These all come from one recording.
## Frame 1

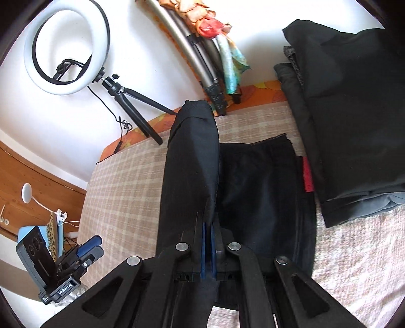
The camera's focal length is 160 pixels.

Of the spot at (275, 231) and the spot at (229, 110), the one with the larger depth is the spot at (229, 110).
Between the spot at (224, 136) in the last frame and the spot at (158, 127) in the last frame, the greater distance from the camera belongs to the spot at (158, 127) in the last frame.
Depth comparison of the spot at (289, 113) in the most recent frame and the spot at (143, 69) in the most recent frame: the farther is the spot at (143, 69) in the most recent frame.
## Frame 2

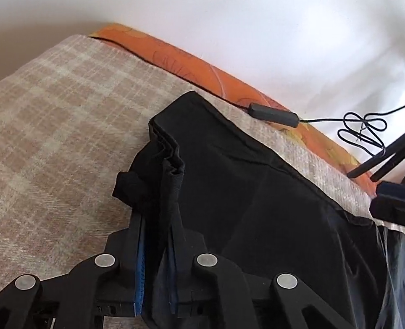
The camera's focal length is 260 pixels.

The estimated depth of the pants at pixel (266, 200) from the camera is 8 inches.
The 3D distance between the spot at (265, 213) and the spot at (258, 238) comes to 1 inch.
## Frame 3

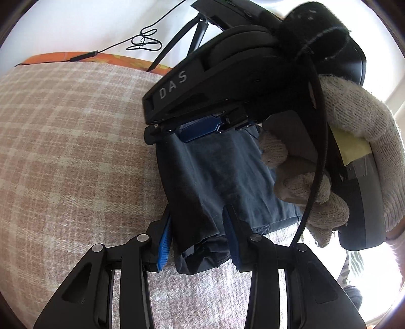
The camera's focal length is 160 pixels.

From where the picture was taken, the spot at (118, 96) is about 8 inches away.
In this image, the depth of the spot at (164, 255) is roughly 3 inches.
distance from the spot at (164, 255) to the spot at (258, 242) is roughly 2 inches
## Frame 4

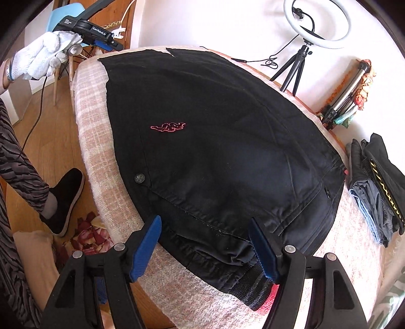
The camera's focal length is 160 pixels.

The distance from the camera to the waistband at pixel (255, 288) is 4 inches.
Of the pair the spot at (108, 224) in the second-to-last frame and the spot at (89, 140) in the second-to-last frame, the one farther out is the spot at (89, 140) in the second-to-last frame.
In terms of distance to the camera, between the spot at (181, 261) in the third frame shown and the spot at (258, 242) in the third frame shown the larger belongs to the spot at (181, 261) in the third frame shown.
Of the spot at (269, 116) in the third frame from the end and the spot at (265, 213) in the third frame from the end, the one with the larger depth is the spot at (269, 116) in the third frame from the end.
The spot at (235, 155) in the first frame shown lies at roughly 9 inches from the camera.
